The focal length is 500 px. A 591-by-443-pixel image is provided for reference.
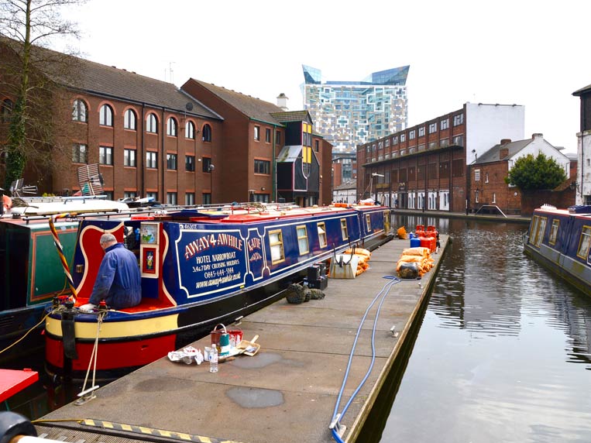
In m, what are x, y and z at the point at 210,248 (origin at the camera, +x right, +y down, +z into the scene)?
(-1.55, 0.50, 9.21)

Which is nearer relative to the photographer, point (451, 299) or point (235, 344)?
point (235, 344)

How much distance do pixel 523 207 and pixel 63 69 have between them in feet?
139

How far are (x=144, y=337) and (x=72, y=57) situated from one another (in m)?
20.0

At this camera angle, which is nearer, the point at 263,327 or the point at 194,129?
the point at 263,327

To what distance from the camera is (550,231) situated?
21.2 m

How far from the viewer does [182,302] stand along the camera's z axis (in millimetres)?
8364

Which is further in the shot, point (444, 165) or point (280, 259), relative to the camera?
point (444, 165)

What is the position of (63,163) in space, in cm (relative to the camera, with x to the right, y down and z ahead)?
(-1064, -269, 2332)

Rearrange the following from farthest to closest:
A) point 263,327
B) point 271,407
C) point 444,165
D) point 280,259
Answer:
1. point 444,165
2. point 280,259
3. point 263,327
4. point 271,407

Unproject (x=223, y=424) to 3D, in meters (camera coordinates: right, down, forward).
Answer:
(-0.73, 2.07, 5.16)

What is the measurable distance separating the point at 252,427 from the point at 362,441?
5.70 feet

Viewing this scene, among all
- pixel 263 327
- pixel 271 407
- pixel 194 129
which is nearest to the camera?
pixel 271 407

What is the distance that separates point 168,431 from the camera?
498cm

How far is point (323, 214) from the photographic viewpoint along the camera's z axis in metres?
16.6

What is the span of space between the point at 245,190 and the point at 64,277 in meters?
27.4

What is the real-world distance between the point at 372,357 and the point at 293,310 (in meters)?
3.39

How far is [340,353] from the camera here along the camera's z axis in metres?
7.56

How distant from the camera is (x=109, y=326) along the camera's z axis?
7405 millimetres

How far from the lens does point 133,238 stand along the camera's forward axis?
8.86 metres

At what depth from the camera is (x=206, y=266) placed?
9.02 m

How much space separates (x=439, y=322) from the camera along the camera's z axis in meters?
12.2

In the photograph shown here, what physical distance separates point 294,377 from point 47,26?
822 inches
